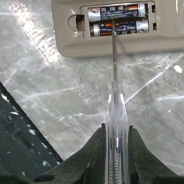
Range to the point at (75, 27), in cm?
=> 18.6 cm
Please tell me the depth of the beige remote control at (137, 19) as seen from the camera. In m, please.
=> 0.181 m
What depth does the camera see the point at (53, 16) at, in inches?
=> 7.5 in
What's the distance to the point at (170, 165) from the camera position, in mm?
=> 218 mm
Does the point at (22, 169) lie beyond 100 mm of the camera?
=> Yep
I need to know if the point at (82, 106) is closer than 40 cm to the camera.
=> Yep
